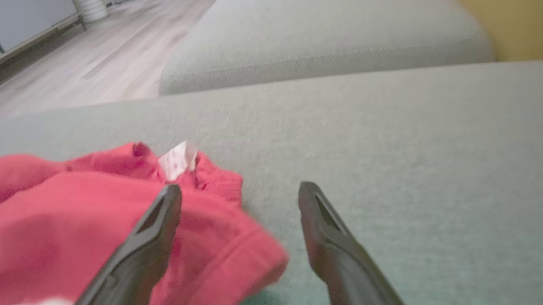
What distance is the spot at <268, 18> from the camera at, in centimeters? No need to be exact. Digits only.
56

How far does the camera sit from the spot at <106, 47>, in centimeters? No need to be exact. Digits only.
200

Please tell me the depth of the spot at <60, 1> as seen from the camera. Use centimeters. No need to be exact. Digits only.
231

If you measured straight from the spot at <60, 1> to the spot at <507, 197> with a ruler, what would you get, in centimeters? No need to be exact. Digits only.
312

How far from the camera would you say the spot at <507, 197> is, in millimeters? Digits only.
170

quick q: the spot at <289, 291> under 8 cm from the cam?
no

